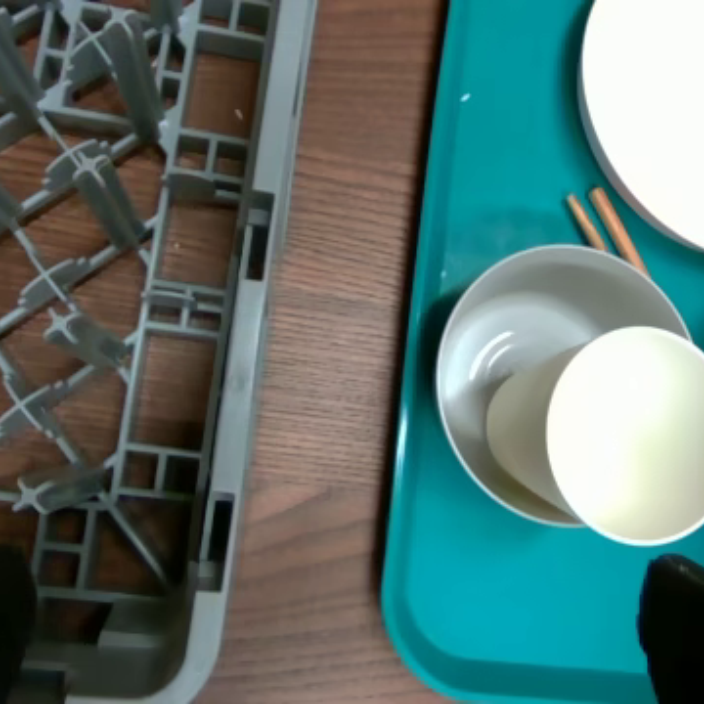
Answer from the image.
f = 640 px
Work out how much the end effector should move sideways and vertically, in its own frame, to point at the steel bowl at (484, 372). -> 70 mm to the right, 71 mm down.
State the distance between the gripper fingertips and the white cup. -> 177 mm.
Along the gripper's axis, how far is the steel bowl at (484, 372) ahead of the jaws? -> 202 mm.
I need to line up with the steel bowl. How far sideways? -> 70 mm to the right.
